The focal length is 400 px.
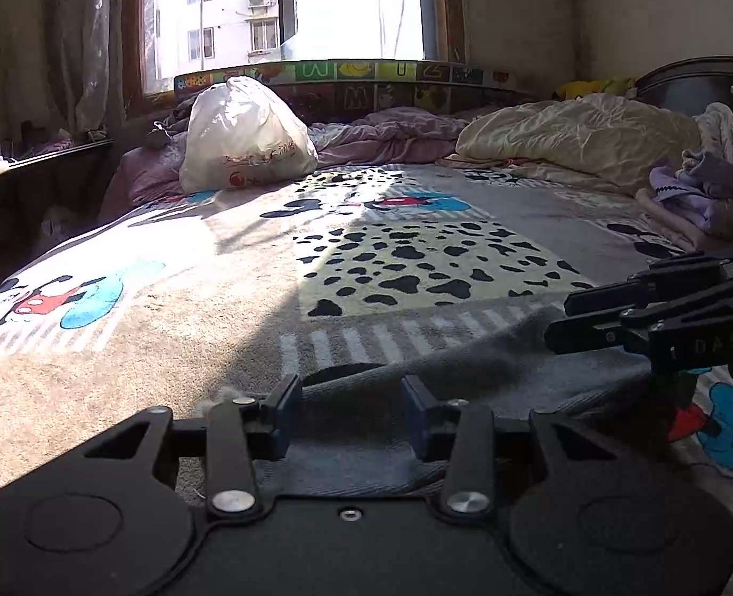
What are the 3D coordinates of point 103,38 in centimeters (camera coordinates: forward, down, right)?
(108.3, -105.9, -105.8)

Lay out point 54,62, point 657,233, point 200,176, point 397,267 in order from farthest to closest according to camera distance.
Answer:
point 54,62
point 200,176
point 657,233
point 397,267

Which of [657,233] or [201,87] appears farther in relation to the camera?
[201,87]

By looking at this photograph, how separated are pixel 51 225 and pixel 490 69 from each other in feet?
6.496

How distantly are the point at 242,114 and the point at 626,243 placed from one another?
0.942 meters

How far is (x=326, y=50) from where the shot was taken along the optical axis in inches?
58.32

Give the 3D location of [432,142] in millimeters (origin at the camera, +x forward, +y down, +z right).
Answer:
(1247, -520, 223)

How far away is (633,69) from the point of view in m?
1.260

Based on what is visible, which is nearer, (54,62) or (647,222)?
(647,222)

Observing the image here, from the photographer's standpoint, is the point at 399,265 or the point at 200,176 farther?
the point at 200,176

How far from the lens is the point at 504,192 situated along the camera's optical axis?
788mm

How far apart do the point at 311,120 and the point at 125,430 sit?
1.571m

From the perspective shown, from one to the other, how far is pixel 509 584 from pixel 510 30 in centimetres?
205.0

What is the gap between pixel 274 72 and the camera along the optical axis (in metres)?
1.380

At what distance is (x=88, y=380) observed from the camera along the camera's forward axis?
23.7 centimetres

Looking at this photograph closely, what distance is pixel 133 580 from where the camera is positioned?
1.47 inches

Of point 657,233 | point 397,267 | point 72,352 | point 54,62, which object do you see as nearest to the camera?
point 72,352

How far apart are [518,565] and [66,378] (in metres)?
0.316

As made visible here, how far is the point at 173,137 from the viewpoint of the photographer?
1105 millimetres

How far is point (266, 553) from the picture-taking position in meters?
0.049

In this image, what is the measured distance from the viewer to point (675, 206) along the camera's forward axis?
0.503 metres

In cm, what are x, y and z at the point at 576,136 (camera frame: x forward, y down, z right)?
(89.0, -42.7, 56.3)

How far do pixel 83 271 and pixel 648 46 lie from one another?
204.2 centimetres
